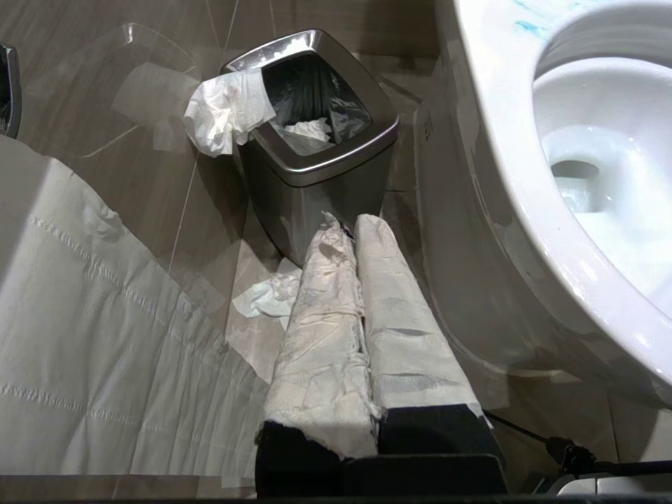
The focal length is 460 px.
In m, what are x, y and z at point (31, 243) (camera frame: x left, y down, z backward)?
(0.102, -0.003, -0.144)

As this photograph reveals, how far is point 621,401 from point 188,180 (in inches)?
27.27

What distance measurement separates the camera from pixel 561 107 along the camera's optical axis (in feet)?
1.75

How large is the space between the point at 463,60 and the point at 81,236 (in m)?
0.42

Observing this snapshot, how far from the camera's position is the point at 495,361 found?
72.4cm

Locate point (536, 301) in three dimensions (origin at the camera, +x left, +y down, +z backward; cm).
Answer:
(-17.3, 4.3, -40.3)

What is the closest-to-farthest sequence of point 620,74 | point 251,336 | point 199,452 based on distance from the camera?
point 199,452, point 620,74, point 251,336

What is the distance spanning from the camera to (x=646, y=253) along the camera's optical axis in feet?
1.75

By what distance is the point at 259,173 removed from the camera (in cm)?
62.6

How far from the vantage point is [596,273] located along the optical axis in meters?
0.35

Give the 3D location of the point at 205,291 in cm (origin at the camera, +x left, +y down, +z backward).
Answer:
(18.4, 5.5, -62.6)

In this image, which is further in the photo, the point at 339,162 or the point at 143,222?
the point at 339,162

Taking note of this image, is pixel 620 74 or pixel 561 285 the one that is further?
pixel 620 74

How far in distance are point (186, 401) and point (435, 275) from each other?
557mm

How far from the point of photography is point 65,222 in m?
0.16

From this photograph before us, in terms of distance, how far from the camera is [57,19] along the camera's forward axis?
270mm

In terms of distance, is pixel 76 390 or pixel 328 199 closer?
pixel 76 390

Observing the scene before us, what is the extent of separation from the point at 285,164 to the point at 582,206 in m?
0.38

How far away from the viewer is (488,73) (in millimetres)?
442

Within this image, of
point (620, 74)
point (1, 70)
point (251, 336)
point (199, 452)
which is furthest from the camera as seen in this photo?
point (251, 336)

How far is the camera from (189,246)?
54.7 cm

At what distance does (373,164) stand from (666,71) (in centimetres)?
33.6

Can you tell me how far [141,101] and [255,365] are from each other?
0.46 meters
